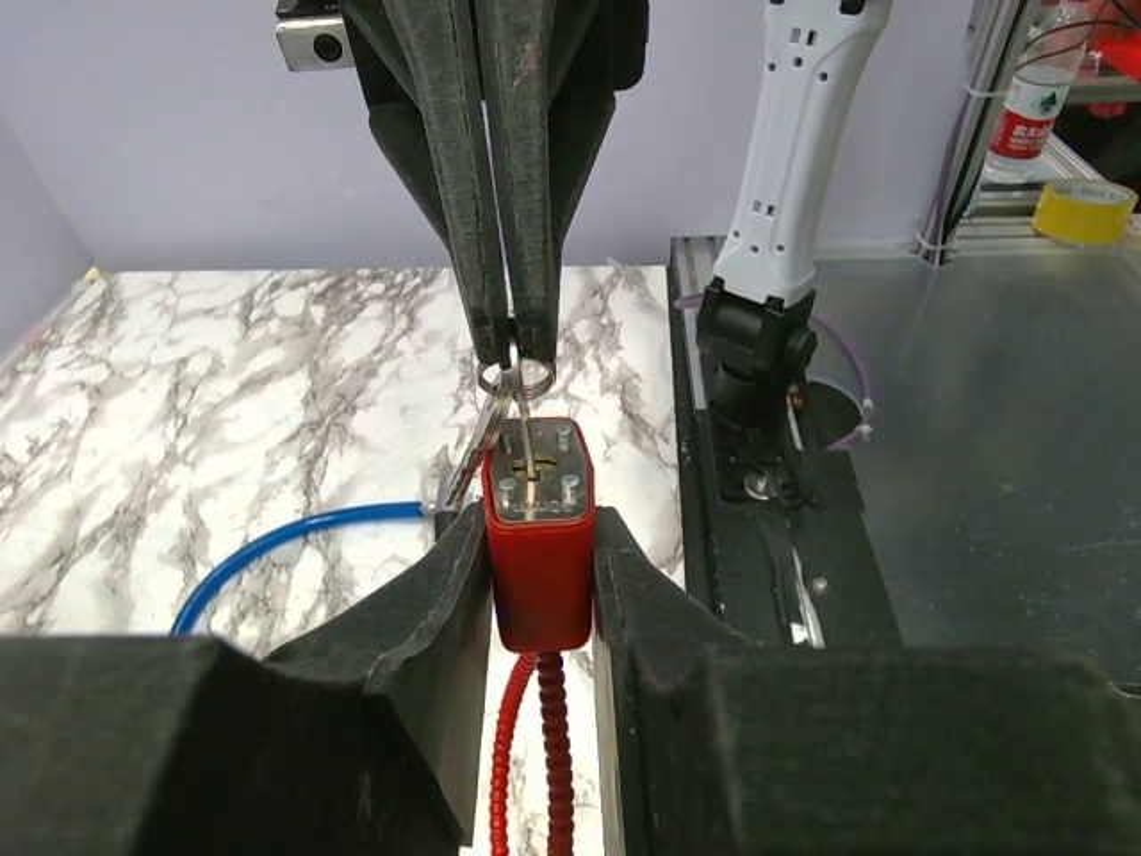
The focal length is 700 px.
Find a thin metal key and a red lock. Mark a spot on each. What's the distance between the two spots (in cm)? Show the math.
Thin metal key: pixel (496, 405), depth ≈ 11.7 cm
Red lock: pixel (541, 518), depth ≈ 11.5 cm
Gap in the image plane ≈ 2.0 cm
Depth gap = 11.7 − 11.5 = 0.2 cm
Total distance = √(gap in the image plane² + depth gap²) = √(2.0² + 0.2²) = 2.0 cm
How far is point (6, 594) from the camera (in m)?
0.540
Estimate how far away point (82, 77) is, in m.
0.735
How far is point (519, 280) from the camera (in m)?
0.102
